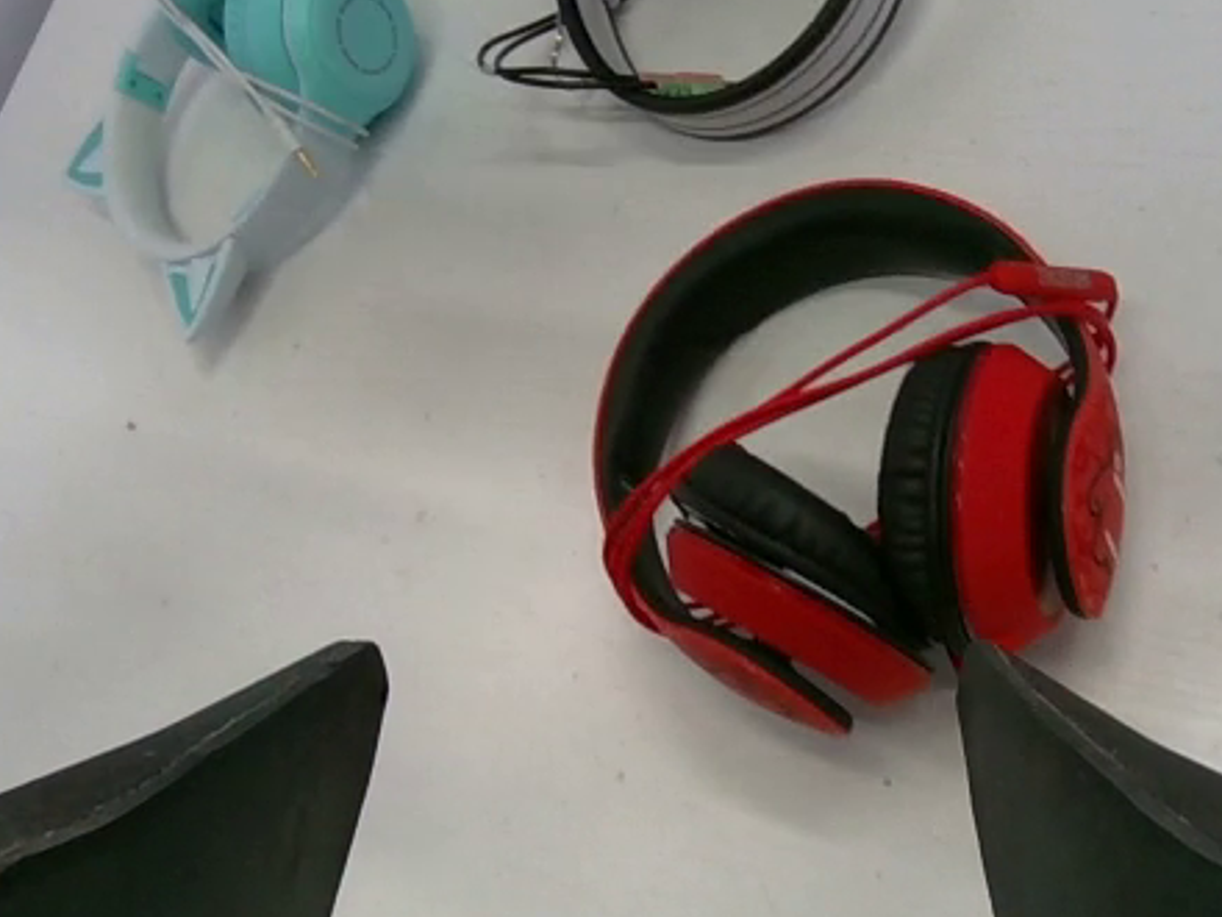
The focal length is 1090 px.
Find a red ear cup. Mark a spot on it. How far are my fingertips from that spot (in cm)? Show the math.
Where the fingertips would meet: at (668, 671), depth: about 14.9 cm
Red ear cup: at (790, 618), depth: about 28.7 cm
Forward = object depth - fingertip depth = 28.7 - 14.9 = 13.8 cm
Right of the fingertips: about 2.6 cm
Down from the fingertips: about 0.1 cm
Straight-line distance = sqrt(forward^2 + right^2 + down^2) = sqrt(13.8^2 + 2.6^2 + 0.1^2) = 14.0 cm
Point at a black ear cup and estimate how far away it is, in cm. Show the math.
Location: (779, 521)
Edges: (694, 469), (899, 597)
Size in the image = sqrt((899 - 694)^2 + (597 - 469)^2) = 242 px
Physical size: about 6.6 cm
Depth = focal length * physical size / size in the image = 1090 * 6.6 / 242 = 29.7 cm
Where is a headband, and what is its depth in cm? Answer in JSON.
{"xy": [815, 240], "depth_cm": 37.4}
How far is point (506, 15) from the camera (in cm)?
51.1
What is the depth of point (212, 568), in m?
0.485
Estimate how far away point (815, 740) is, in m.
0.351
